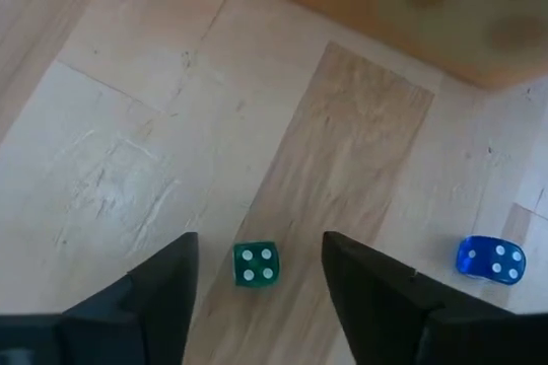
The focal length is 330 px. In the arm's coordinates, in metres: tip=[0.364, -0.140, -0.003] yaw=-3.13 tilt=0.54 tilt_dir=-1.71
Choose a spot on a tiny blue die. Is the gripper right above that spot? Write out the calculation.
Tiny blue die: pixel (490, 260)
Spot straight below the gripper: (264, 243)
Error right in the image ≈ 0.074 m
Error up in the image ≈ -0.006 m
Image right, in the arm's axes = (cos(yaw), sin(yaw)) = (cos(-3.13), sin(-3.13)) = (-1.000, -0.012)
Image up, in the arm's axes = (-sin(yaw), cos(yaw)) = (0.012, -1.000)
Move = error right · image right + error up · image up = 0.074 · (-1.000, -0.012) + (-0.006) · (0.012, -1.000) = (-0.074, 0.005) m
New position = tip + move = (0.364, -0.140) + (-0.074, 0.005) = (0.290, -0.135) m
Distance to move = √((-0.074)² + 0.005²) = 0.074 m
Lined up (within 0.02 m)? 0.074 ≥ 0.02, so no
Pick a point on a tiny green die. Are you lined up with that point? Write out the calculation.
Tiny green die: pixel (256, 265)
Spot straight below the gripper: (264, 243)
Error right in the image ≈ -0.004 m
Error up in the image ≈ -0.007 m
Image right, in the arm's axes = (cos(yaw), sin(yaw)) = (cos(-3.13), sin(-3.13)) = (-1.000, -0.012)
Image up, in the arm's axes = (-sin(yaw), cos(yaw)) = (0.012, -1.000)
Move = error right · image right + error up · image up = -0.004 · (-1.000, -0.012) + (-0.007) · (0.012, -1.000) = (0.004, 0.007) m
New position = tip + move = (0.364, -0.140) + (0.004, 0.007) = (0.368, -0.133) m
Distance to move = √(0.004² + 0.007²) = 0.008 m
Lined up (within 0.02 m)? 0.008 < 0.02, so yes
